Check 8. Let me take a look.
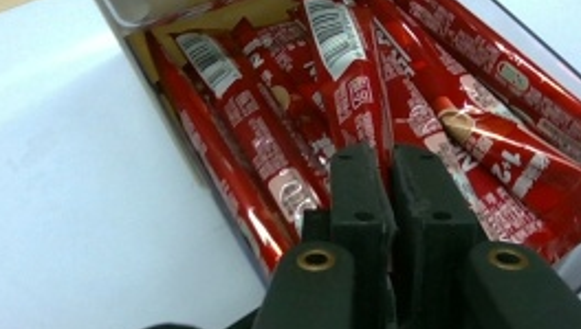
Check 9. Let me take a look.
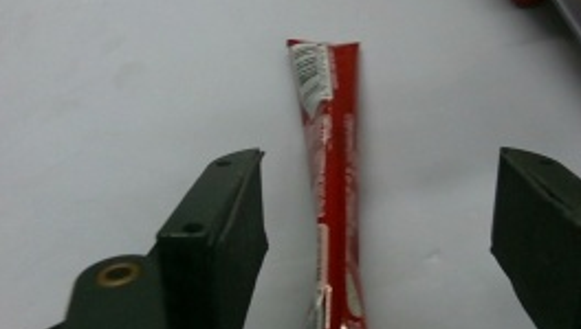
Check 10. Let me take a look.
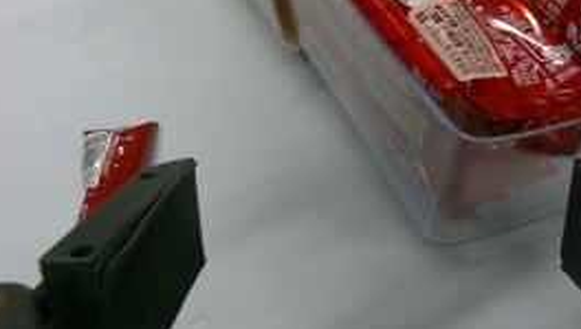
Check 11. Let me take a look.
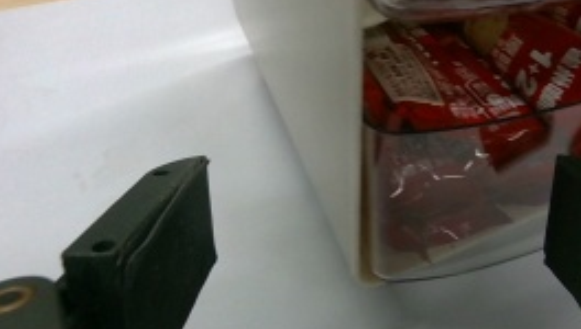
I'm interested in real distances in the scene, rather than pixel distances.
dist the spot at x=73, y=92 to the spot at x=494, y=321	21.3 cm
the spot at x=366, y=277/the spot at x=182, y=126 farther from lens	the spot at x=182, y=126
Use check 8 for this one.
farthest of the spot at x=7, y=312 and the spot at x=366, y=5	the spot at x=7, y=312
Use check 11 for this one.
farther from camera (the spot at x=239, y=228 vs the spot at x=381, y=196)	the spot at x=239, y=228
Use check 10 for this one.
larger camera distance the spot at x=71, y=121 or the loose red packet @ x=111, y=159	the spot at x=71, y=121
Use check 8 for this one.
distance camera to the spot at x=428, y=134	16.0 cm
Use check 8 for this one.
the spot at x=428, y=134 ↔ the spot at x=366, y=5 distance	6.1 cm
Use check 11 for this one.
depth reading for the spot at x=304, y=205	18.0 cm
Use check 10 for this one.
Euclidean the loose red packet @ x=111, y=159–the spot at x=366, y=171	8.8 cm
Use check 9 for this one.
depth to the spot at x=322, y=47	16.3 cm
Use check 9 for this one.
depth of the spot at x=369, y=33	17.7 cm
